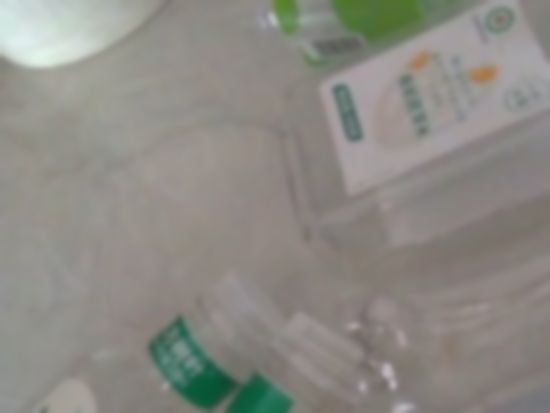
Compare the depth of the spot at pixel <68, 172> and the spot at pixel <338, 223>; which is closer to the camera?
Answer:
Going with the spot at pixel <338, 223>.
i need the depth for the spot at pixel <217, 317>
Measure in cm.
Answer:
I'd estimate 29.6 cm.
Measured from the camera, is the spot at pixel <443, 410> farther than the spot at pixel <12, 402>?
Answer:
No.
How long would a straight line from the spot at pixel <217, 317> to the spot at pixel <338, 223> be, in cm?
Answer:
Around 6.2 cm.
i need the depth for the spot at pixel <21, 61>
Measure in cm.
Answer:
About 51.4 cm.
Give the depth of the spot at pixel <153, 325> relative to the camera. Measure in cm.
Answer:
Approximately 37.2 cm.
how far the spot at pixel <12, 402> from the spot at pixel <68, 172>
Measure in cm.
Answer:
The distance is about 14.1 cm.
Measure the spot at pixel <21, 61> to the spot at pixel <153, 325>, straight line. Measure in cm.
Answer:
My estimate is 23.5 cm.
